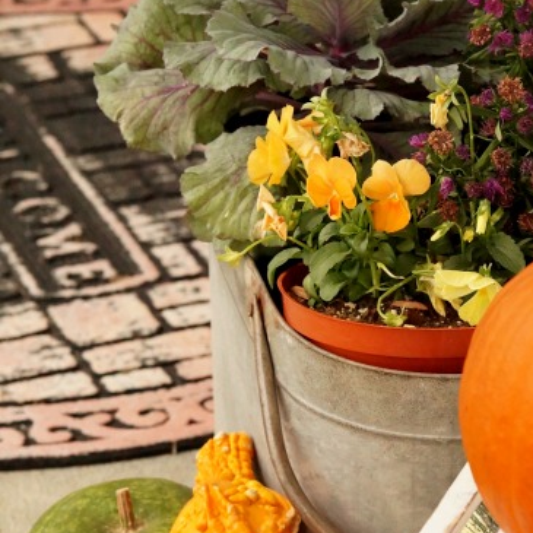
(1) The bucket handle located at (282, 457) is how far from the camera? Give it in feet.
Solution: 6.1
